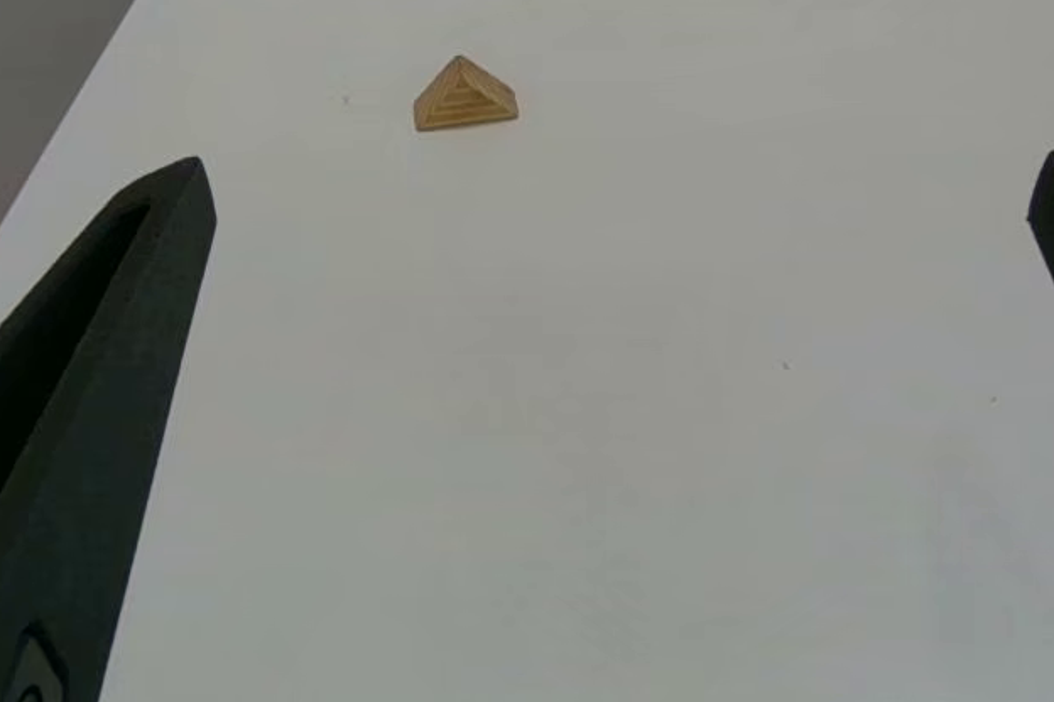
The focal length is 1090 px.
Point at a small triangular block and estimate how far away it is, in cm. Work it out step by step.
Position in the image: (463, 97)
Edges: (417, 97), (506, 85)
Size in pixels = sqrt((506 - 417)^2 + (97 - 85)^2) = 90 px
Actual size ≈ 4.2 cm
Depth = focal length * actual size / size in pixels = 1090 * 4.2 / 90 = 50.9 cm
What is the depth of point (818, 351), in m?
0.388
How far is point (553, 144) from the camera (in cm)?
49.2
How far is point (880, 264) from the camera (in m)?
0.421
